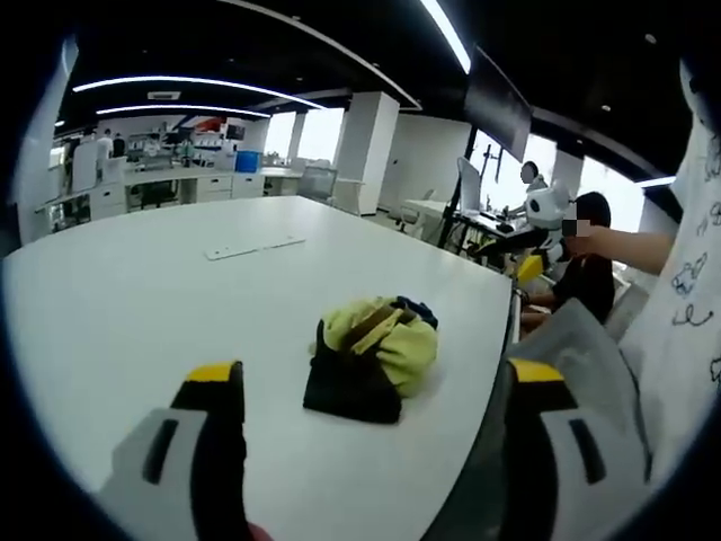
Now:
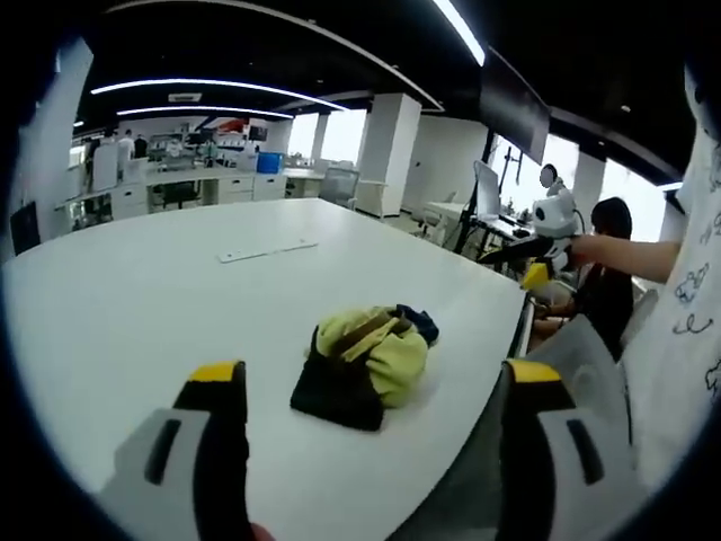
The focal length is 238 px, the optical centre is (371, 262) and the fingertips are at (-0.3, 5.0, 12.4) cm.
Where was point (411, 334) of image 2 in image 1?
[418, 323]
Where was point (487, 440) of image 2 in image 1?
[493, 434]
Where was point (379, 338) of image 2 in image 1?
[387, 329]
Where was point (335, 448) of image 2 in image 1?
[344, 443]
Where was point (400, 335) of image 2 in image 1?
[408, 324]
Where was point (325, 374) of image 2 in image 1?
[336, 368]
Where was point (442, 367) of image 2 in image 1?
[446, 357]
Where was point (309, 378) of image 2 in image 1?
[319, 372]
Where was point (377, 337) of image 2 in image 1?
[386, 327]
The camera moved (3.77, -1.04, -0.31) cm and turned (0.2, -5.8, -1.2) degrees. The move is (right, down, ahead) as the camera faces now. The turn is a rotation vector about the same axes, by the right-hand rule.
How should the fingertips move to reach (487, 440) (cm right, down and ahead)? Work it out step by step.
In image 1: (493, 434)
Lens distortion: too large to triangulate
Estimated depth ~ 20.9 cm
Right of the camera ~ 14.6 cm
Down from the camera ~ 22.3 cm
From the fingertips = (right, down, depth) - fingertips = (14.6, 22.3, 20.9) - (-0.3, 5.0, 12.4) = (14.9, 17.3, 8.5) cm
Is that point where the fingertips would close? no
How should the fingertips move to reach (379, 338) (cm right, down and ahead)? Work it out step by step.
In image 1: (387, 329)
Lens distortion: small
Corrected for the turn = (387, 329) rotated by (-0.2, 5.8, 1.2) degrees = (410, 331)
Disparity in x = 410 - 379 = 31 px
Pixels from centre = 410 - 371 = 39 px
Depth = (focal length * move right - pixels from centre * move ahead) / disparity = (238 * 3.77 - 39 * (-0.31)) / 31 = (897.26 - (-12.09)) / 31 = 909.35 / 31 = 29.3 cm
Right of the camera ~ 1.0 cm
Down from the camera ~ 9.7 cm
From the fingertips = (right, down, depth) - fingertips = (1.0, 9.7, 29.3) - (-0.3, 5.0, 12.4) = (1.3, 4.7, 16.9) cm
Is that point where the fingertips would close? no
